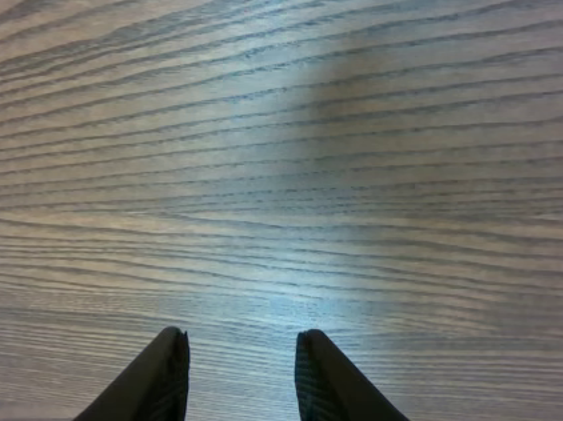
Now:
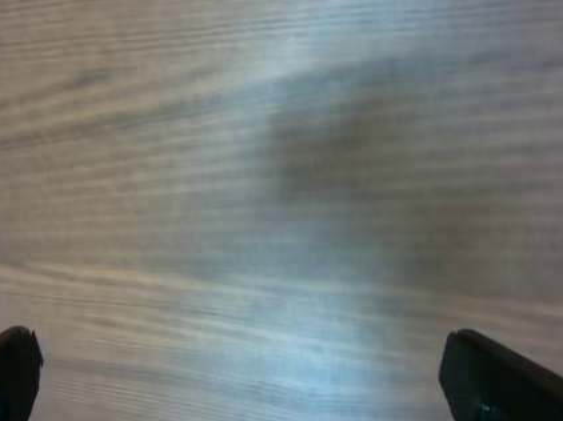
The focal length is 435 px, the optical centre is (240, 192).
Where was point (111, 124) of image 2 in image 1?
[62, 57]
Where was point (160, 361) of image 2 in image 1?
[136, 307]
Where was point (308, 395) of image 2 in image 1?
[287, 331]
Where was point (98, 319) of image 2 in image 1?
[67, 268]
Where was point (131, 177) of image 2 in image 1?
[89, 115]
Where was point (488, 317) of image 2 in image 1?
[465, 242]
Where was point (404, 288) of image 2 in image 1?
[380, 217]
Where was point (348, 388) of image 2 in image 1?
[326, 322]
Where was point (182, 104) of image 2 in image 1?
[137, 30]
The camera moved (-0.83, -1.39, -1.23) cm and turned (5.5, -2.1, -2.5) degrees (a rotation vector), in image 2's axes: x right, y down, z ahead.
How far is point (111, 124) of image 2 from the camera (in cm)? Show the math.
Same point in image 1: (62, 57)
Lens distortion: small
With the camera's turn undone = (62, 57) rotated by (-5.5, 2.1, 2.5) degrees = (89, 96)
Parallax in y = 96 - 124 = -28 px
Pixels from centre = 96 - 192 = -96 px
Depth = (focal length * move down - pixels from centre * move ahead) / parallax = (435 * (-1.39) - (-96) * (-1.23)) / (-28) = (-604.65 - 118.08) / (-28) = -722.73 / (-28) = 25.8 cm
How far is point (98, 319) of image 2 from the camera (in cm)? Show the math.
Same point in image 1: (67, 268)
Lens distortion: small
With the camera's turn undone = (67, 268) rotated by (-5.5, 2.1, 2.5) degrees = (78, 303)
Parallax in x = 78 - 98 = -20 px
Pixels from centre = 78 - 240 = -162 px
Depth = (focal length * move right - pixels from centre * move ahead) / parallax = (435 * (-0.83) - (-162) * (-1.23)) / (-20) = (-361.05 - 199.26) / (-20) = -560.31 / (-20) = 28.0 cm
